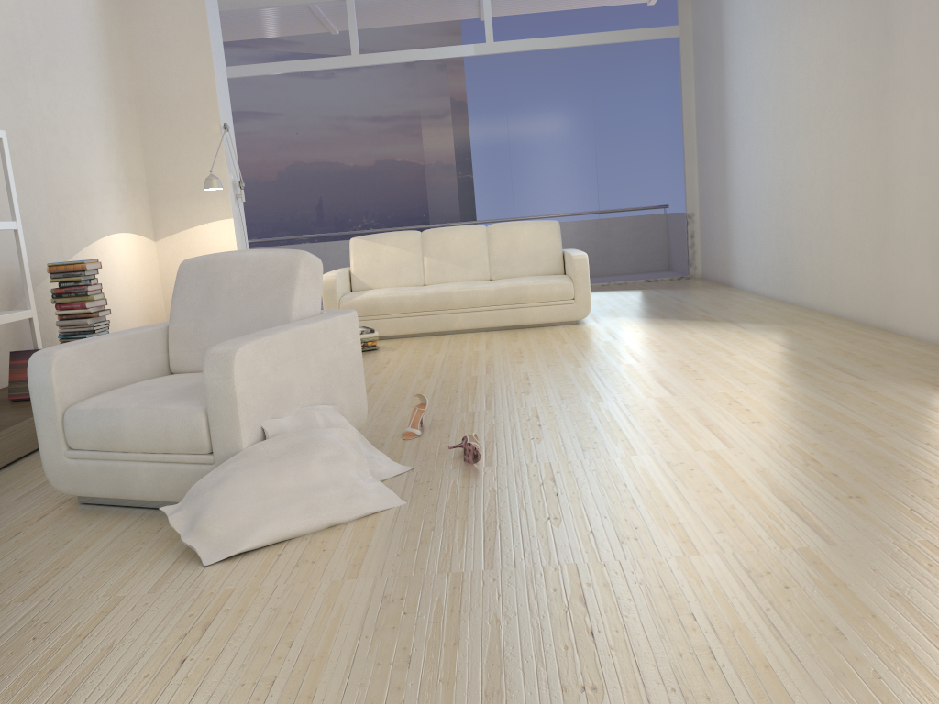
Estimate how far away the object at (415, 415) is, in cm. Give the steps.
Endpoints: (422, 394), (409, 439)
Actual span ~ 20.9 cm
Apparent span = sqrt((422 - 409)**2 + (439 - 394)**2) = 47 px
Focal length ~ 810 px
Distance from the camera = focal length * actual span / apparent span = 810 * 20.9 / 47 = 360.2 cm
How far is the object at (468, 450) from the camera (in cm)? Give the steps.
Endpoints: (452, 448), (475, 433)
Actual span ~ 10.5 cm
Apparent span = sqrt((475 - 452)**2 + (448 - 433)**2) = 27 px
Distance from the camera = focal length * actual span / apparent span = 810 * 10.5 / 27 = 315.0 cm
